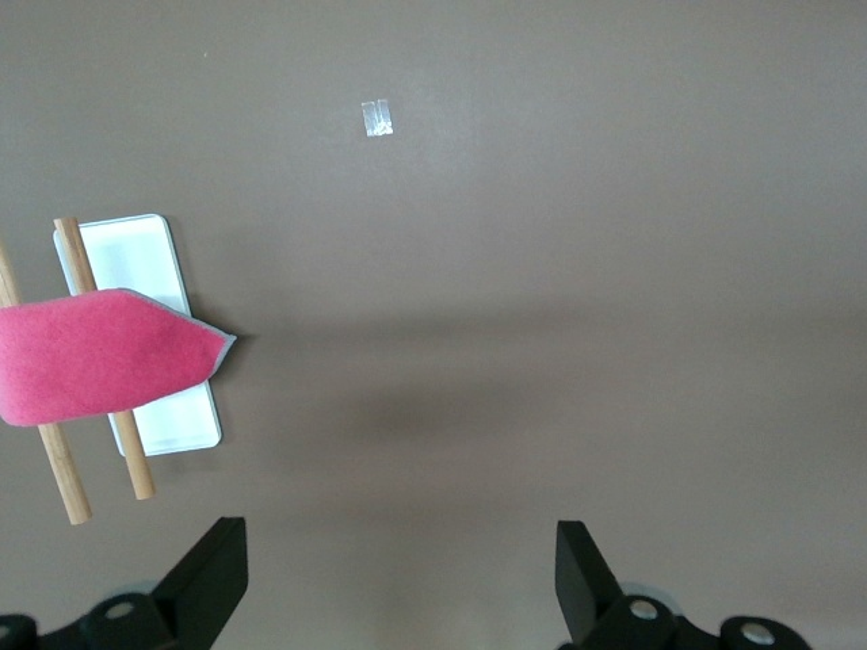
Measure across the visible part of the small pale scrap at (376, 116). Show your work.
Real size ~ 3.1 cm
Opposite edges: (373, 101), (380, 135)
Apparent size = sqrt((380 - 373)**2 + (135 - 101)**2) = 35 px
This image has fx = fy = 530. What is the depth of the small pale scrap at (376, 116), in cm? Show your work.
Depth = focal length * real size / apparent size = 530 * 3.1 / 35 = 46.9 cm
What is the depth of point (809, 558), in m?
0.603
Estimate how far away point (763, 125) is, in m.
0.493
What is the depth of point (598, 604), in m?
0.113
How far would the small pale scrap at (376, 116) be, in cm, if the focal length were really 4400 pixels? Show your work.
Depth = focal length * real size / apparent size = 4400 * 3.1 / 35 = 389.7 cm
